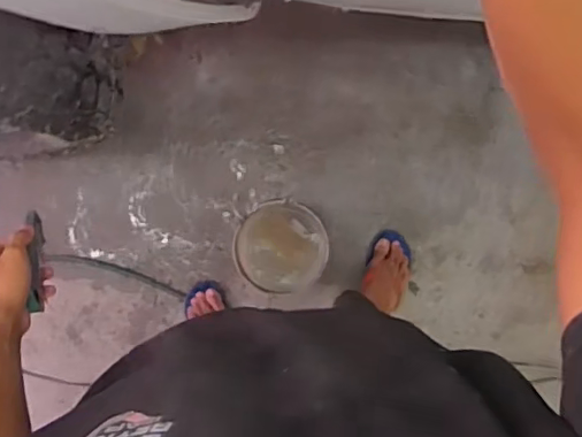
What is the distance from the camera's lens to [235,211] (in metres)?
1.567

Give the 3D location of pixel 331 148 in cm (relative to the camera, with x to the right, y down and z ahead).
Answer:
(10.0, -17.0, 160.8)

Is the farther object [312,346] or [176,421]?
[312,346]

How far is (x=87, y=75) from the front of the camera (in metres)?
1.063

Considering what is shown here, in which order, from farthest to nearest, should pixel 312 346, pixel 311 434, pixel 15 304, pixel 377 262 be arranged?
1. pixel 377 262
2. pixel 15 304
3. pixel 312 346
4. pixel 311 434

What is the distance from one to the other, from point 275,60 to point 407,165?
1.340 ft

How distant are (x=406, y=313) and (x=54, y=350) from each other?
2.878 ft

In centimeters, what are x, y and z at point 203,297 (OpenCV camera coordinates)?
(-21.6, 19.3, 158.0)

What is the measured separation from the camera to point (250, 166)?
1.564 metres

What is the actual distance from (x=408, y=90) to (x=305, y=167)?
1.007 ft

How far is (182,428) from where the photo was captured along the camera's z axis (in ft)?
1.019

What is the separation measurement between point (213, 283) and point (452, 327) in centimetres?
59.0

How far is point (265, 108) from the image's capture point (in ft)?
5.269

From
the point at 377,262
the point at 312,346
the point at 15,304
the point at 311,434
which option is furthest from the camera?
the point at 377,262

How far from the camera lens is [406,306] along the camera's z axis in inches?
61.89

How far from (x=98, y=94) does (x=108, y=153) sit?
0.525 meters

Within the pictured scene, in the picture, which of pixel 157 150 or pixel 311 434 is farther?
pixel 157 150

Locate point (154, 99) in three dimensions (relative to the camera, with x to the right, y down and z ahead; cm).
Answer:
(-33.5, -29.1, 160.3)

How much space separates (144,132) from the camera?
5.294 feet

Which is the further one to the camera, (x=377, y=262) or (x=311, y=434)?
(x=377, y=262)

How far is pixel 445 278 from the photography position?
1575mm

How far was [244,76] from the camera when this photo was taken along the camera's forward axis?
1.595 meters

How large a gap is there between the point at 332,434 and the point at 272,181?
1.283 m
